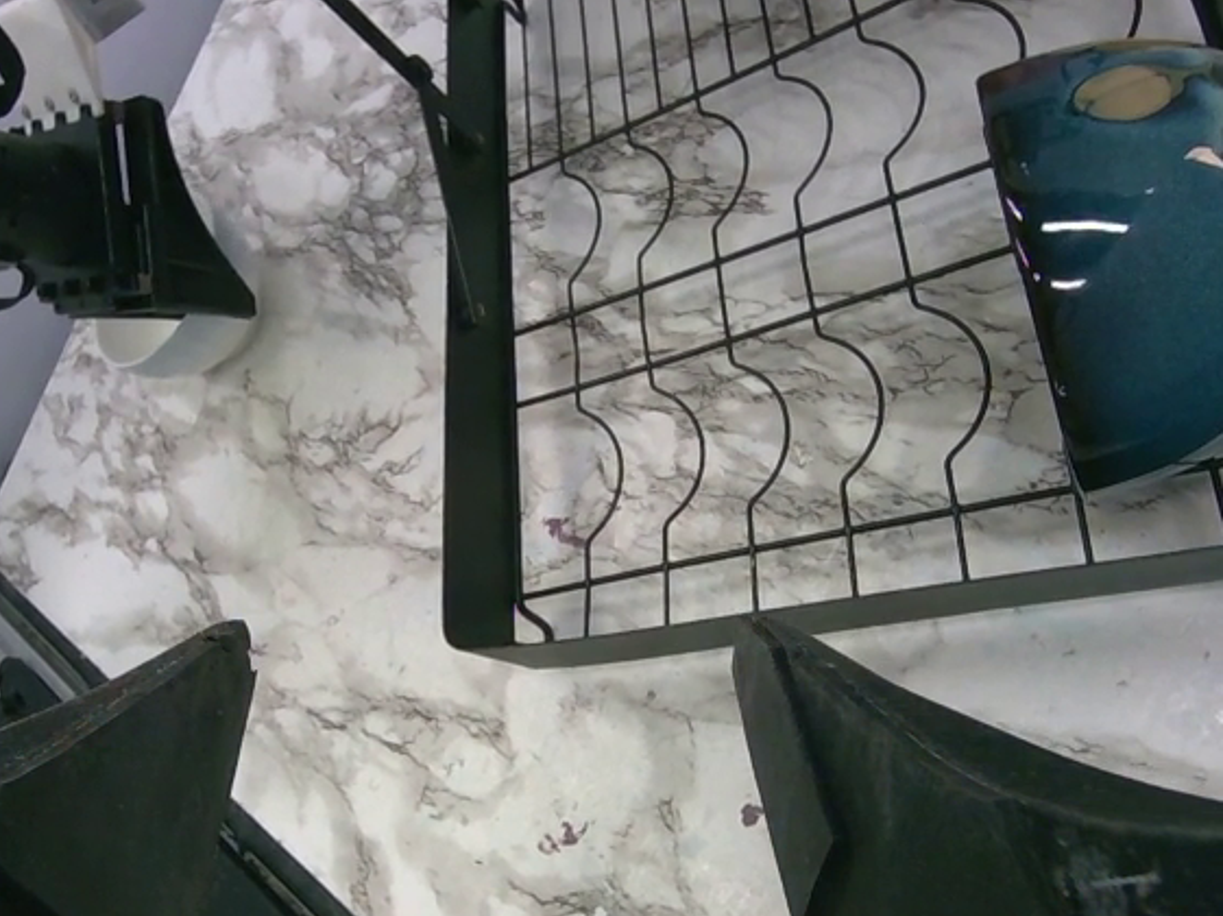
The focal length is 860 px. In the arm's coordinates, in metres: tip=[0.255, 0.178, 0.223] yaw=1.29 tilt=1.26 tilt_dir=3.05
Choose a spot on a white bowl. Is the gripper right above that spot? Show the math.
White bowl: pixel (160, 347)
Where the gripper would land: (812, 736)
Error right in the image ≈ -0.328 m
Error up in the image ≈ 0.236 m
Image right, in the arm's axes = (cos(yaw), sin(yaw)) = (cos(1.29), sin(1.29)) = (0.277, 0.961)
Image up, in the arm's axes = (-sin(yaw), cos(yaw)) = (-0.961, 0.277)
Move = error right × image right + error up × image up = -0.328 × (0.277, 0.961) + 0.236 × (-0.961, 0.277) = (-0.318, -0.250) m
Target = tip + move = (0.255, 0.178) + (-0.318, -0.250) = (-0.063, -0.072) m
Distance to move = √((-0.318)² + (-0.250)²) = 0.405 m
Lined up (within 0.02 m)? 0.405 ≥ 0.02, so no
